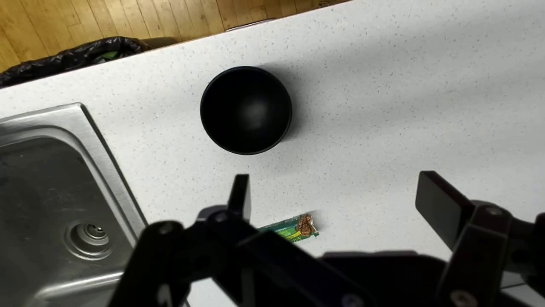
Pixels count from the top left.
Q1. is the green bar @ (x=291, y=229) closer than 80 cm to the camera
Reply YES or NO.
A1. YES

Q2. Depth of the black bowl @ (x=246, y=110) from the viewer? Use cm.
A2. ~47 cm

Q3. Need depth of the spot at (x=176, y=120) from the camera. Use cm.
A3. ~48 cm

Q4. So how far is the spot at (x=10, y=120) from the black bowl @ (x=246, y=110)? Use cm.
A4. ~35 cm

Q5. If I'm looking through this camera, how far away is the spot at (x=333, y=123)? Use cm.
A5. ~49 cm

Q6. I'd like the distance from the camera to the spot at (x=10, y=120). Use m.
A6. ~0.46 m

